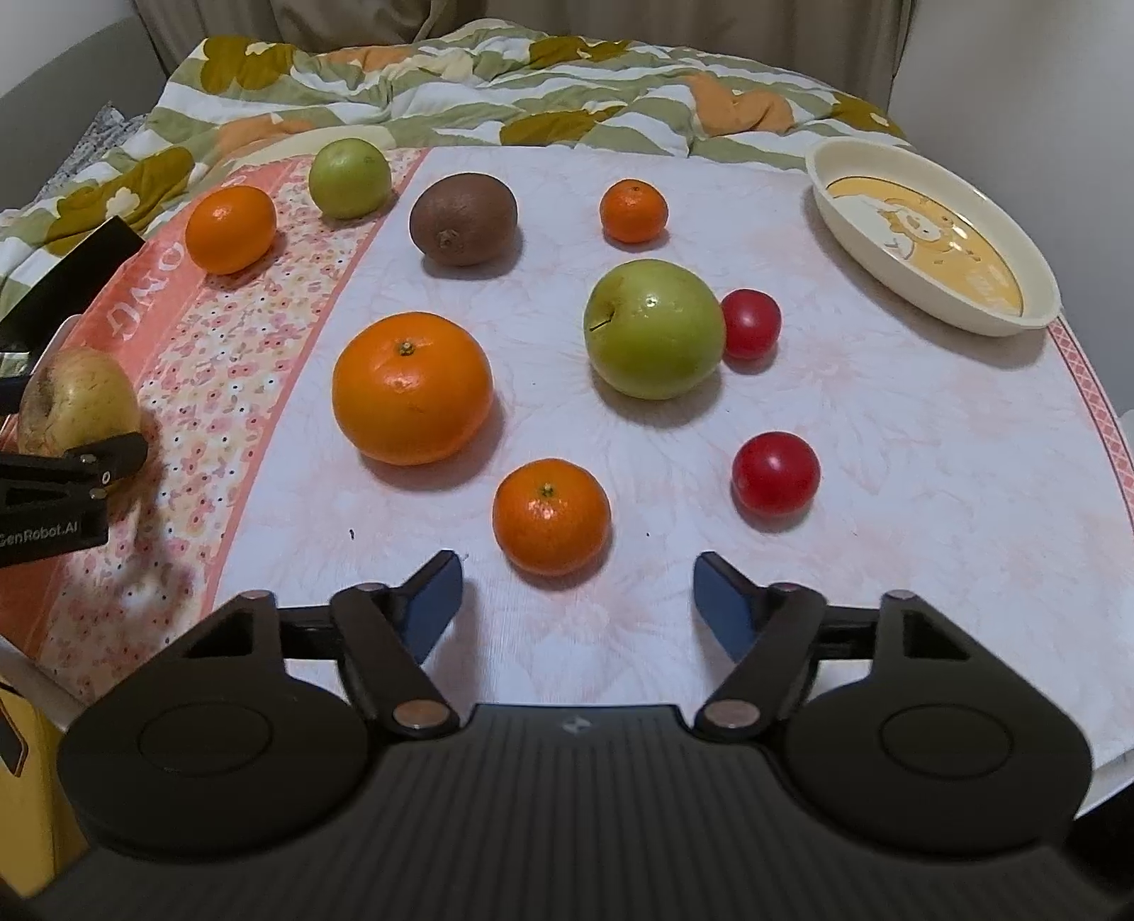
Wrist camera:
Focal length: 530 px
Which is the more faraway one, the white bowl or the green apple seen at <651, 318>? -> the white bowl
Is the green apple seen at <651, 318>'s width under 2cm? Write 1 for yes and 0 for no. -> 0
How far apart are the mandarin seen at <411, 382> and the green apple seen at <651, 318> in real space, point to point? [centimetres] -> about 8.5cm
